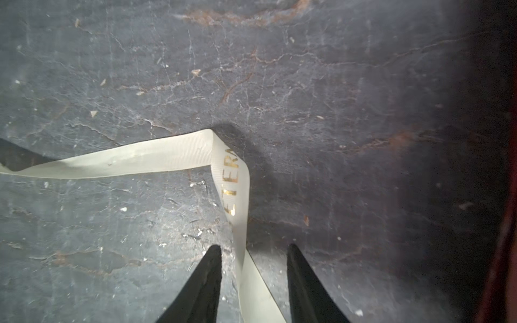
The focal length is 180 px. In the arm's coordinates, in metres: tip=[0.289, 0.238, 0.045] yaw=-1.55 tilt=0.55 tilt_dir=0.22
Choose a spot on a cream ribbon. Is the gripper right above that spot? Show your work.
Cream ribbon: pixel (196, 149)
Going straight down, the gripper lands at: (257, 233)
Offset right in the image ≈ -0.045 m
Offset up in the image ≈ 0.056 m
Image right, in the arm's axes = (cos(yaw), sin(yaw)) = (cos(-1.55), sin(-1.55)) = (0.021, -1.000)
Image up, in the arm's axes = (-sin(yaw), cos(yaw)) = (1.000, 0.021)
Move = offset right × image right + offset up × image up = -0.045 × (0.021, -1.000) + 0.056 × (1.000, 0.021) = (0.055, 0.046) m
Target = tip + move = (0.289, 0.238) + (0.055, 0.046) = (0.344, 0.284) m
Distance to move = √(0.055² + 0.046²) = 0.072 m
Lined up (within 0.02 m)? 0.072 ≥ 0.02, so no
